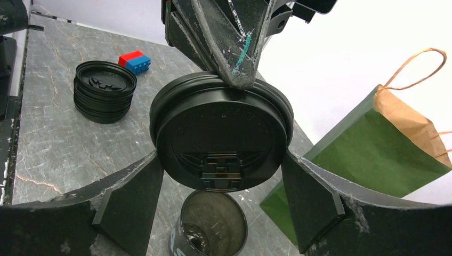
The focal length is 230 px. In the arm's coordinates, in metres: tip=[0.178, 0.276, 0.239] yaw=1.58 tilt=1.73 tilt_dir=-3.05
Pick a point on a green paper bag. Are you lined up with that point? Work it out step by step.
Green paper bag: pixel (388, 157)
Spot straight below the gripper: (222, 154)
Offset right in the image ≈ 0.240 m
Offset up in the image ≈ 0.097 m
Image right, in the arm's axes = (cos(yaw), sin(yaw)) = (cos(1.58), sin(1.58)) = (-0.009, 1.000)
Image up, in the arm's axes = (-sin(yaw), cos(yaw)) = (-1.000, -0.009)
Move = offset right · image right + offset up · image up = 0.240 · (-0.009, 1.000) + 0.097 · (-1.000, -0.009) = (-0.099, 0.239) m
Target = tip + move = (0.178, 0.276) + (-0.099, 0.239) = (0.079, 0.515) m
Distance to move = √((-0.099)² + 0.239²) = 0.259 m
Lined up (within 0.02 m)? 0.259 ≥ 0.02, so no
